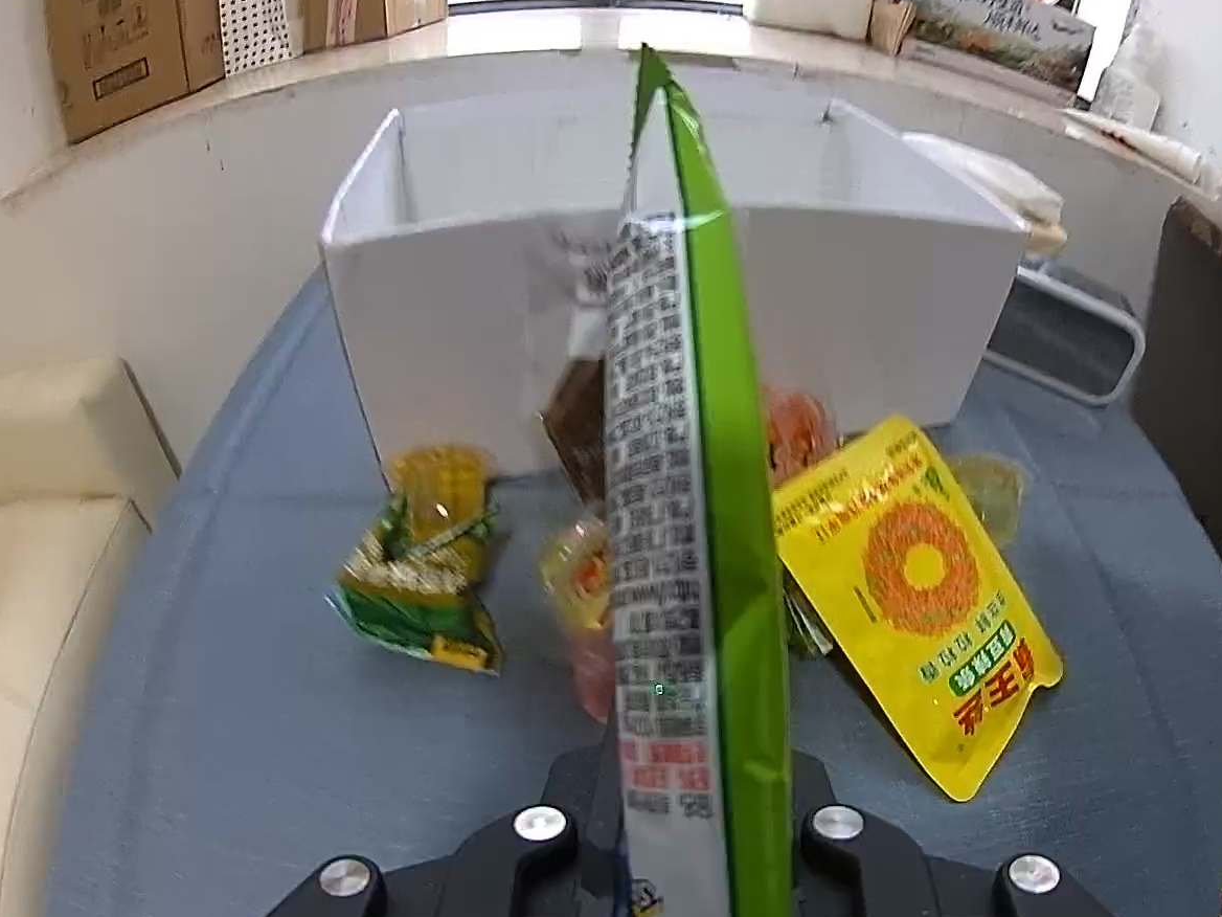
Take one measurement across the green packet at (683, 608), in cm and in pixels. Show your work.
Actual size ~ 1.7 cm
Edges: (613, 612), (781, 604)
Apparent size = sqrt((781 - 613)**2 + (612 - 604)**2) = 168 px
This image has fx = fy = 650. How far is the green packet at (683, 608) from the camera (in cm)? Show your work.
Distance from the camera = focal length * actual size / apparent size = 650 * 1.7 / 168 = 6.6 cm
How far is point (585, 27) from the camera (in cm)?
52.3
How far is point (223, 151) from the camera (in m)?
0.401
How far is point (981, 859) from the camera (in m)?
0.182
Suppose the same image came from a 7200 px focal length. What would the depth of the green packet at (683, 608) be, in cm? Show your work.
Distance from the camera = focal length * actual size / apparent size = 7200 * 1.7 / 168 = 72.9 cm
